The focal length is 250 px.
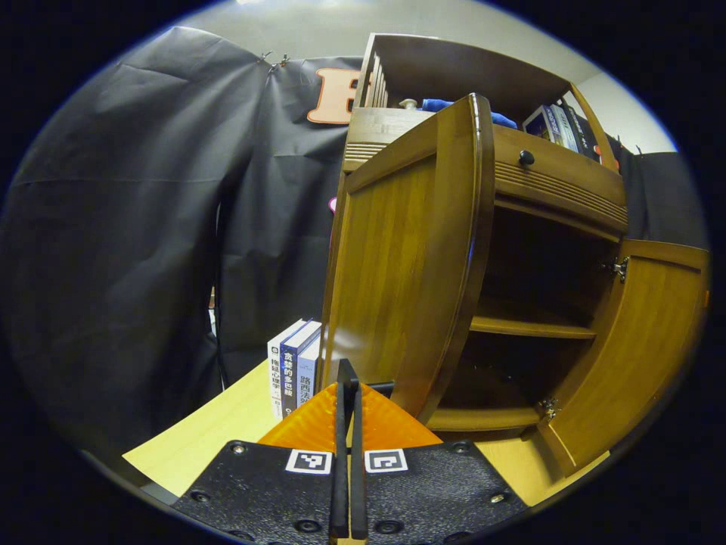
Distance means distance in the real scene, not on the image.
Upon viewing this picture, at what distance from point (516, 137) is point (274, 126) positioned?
63.3 cm

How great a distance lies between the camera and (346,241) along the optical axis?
1.024ft

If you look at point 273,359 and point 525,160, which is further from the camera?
point 273,359

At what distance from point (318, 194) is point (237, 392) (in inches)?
24.76

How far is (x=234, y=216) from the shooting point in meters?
0.550

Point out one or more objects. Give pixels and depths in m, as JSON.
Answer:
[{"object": "blue cloth", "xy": [438, 105], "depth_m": 0.289}, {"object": "black knob", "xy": [526, 158], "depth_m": 0.246}, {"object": "shelf", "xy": [523, 327], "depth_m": 0.315}, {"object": "pale table", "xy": [221, 424], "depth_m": 0.349}]

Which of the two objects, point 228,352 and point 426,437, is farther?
point 228,352

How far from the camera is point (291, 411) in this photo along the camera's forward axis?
408 mm

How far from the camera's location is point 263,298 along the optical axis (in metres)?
0.637

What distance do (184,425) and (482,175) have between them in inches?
24.68

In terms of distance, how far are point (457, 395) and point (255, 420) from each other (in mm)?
474

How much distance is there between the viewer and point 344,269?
310 mm

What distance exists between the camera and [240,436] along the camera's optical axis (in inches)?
13.00

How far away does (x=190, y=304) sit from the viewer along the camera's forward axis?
1.660 feet

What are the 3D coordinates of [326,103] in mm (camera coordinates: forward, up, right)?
(562, 588, -102)

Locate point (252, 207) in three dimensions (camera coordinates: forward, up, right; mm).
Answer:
(566, 194, -288)

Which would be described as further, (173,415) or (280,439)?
(173,415)

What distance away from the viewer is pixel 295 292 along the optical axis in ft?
2.195
